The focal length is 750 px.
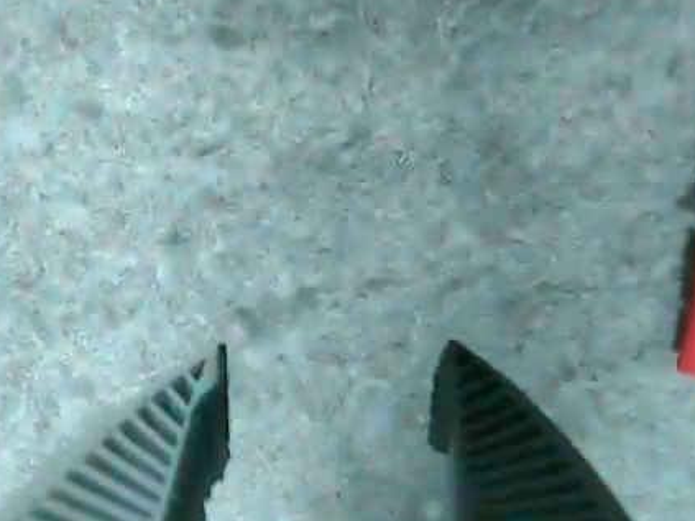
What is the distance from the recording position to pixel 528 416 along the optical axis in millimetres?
110

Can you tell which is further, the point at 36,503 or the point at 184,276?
the point at 184,276

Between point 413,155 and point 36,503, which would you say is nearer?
point 36,503

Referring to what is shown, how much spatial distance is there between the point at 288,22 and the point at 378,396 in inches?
4.53

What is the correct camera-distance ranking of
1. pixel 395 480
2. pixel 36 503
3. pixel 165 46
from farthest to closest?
1. pixel 395 480
2. pixel 165 46
3. pixel 36 503

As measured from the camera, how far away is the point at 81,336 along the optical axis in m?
0.204

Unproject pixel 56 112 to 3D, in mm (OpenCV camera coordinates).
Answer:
(-72, -37, 180)

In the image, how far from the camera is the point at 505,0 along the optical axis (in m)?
0.178

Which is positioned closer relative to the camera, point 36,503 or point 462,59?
point 36,503

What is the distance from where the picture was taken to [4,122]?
0.582 ft

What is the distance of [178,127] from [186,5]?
3.0 centimetres

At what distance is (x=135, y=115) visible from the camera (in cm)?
18.4

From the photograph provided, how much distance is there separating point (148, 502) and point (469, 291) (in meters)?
0.143

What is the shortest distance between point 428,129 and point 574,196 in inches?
1.76

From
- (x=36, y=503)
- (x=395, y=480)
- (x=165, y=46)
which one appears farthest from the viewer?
(x=395, y=480)

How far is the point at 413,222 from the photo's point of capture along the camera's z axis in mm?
209

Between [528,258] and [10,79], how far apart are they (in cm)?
14.5

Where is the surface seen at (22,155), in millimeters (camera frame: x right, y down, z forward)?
(-82, -27, 182)

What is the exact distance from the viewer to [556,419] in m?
0.247

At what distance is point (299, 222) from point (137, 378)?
2.62 inches

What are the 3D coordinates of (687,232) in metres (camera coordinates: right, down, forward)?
(0.094, -0.008, 0.217)

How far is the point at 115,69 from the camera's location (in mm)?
178

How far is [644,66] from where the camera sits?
0.190 metres
